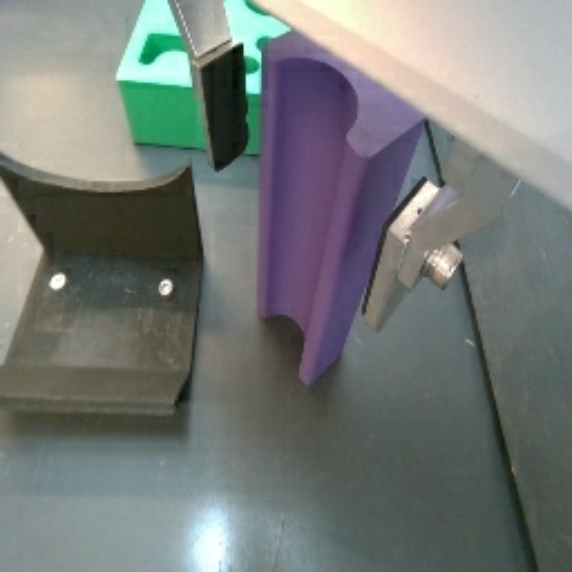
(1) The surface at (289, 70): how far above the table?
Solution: roughly 5.7in
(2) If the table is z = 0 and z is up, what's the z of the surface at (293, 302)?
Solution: roughly 0.7in
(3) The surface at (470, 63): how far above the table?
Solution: roughly 7.5in
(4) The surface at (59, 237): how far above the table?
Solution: roughly 0.8in
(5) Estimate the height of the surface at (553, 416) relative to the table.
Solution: roughly 1.1in
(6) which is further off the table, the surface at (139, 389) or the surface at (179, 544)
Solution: the surface at (139, 389)
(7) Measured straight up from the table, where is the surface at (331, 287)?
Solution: roughly 3.6in
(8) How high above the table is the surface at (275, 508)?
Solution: roughly 0.0in
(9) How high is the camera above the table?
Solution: roughly 8.8in
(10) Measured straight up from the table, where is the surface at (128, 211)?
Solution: roughly 1.7in
